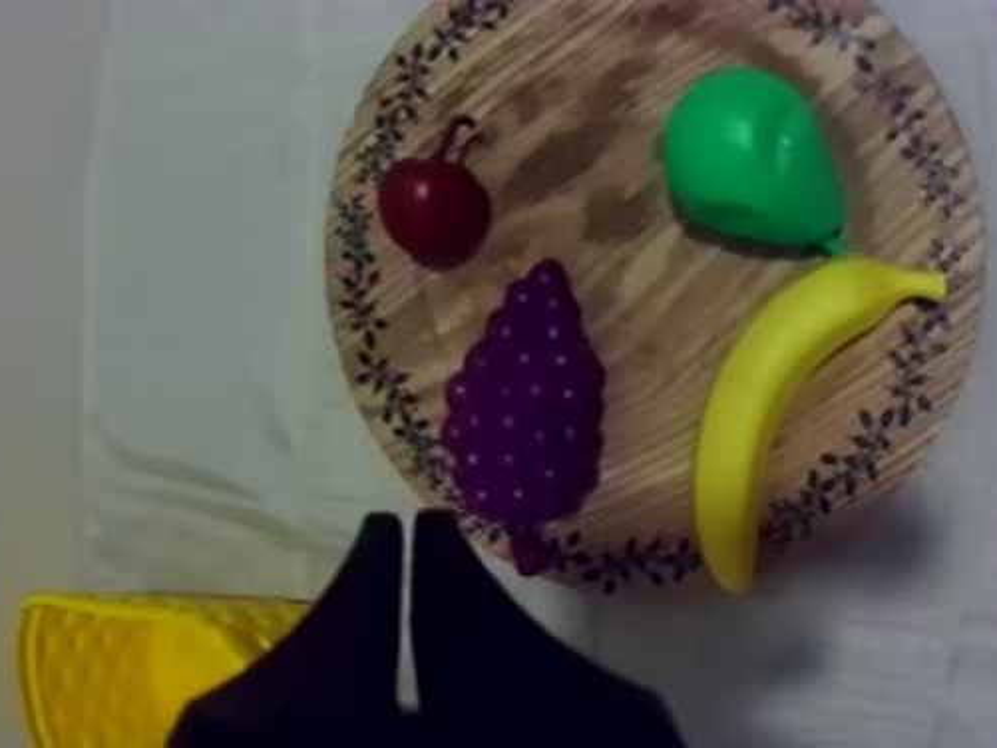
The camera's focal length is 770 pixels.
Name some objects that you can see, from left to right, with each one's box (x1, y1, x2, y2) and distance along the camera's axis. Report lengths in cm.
- yellow plastic basket: [18, 595, 308, 748]; 48.7 cm
- round wooden plate: [326, 0, 983, 593]; 35.2 cm
- red toy cherry: [378, 117, 492, 271]; 35.0 cm
- purple toy grapes: [442, 261, 605, 575]; 32.0 cm
- green toy pear: [663, 68, 846, 255]; 25.8 cm
- yellow toy banana: [695, 257, 947, 593]; 26.6 cm

